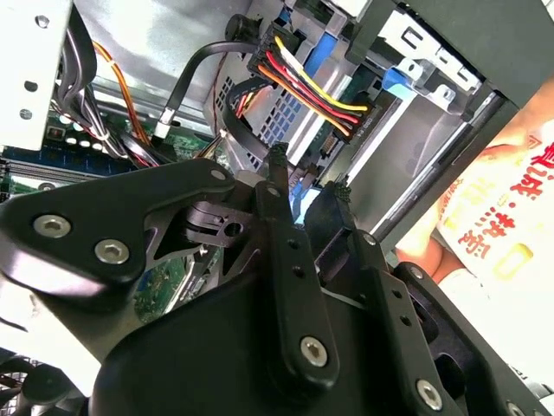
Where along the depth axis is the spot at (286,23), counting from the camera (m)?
0.219m
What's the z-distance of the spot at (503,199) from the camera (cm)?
58.4cm
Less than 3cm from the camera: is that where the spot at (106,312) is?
no
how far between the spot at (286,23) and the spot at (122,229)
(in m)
0.195m
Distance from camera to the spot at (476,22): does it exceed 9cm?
yes
